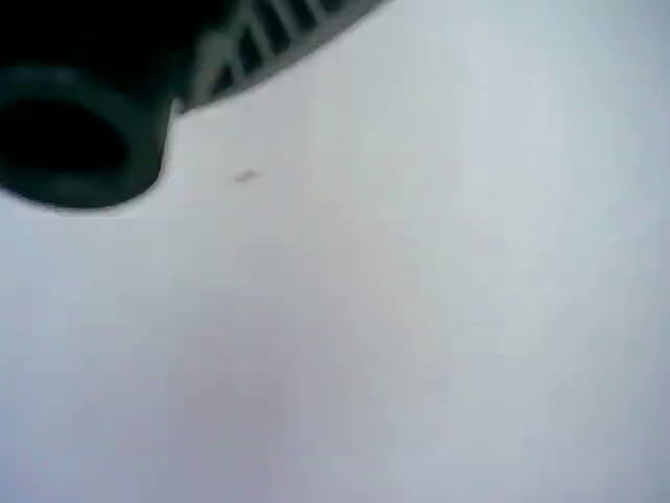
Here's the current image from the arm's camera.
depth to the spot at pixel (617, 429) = 25.2 cm
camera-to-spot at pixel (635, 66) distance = 25.5 cm
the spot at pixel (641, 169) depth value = 25.4 cm
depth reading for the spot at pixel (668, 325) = 24.8 cm
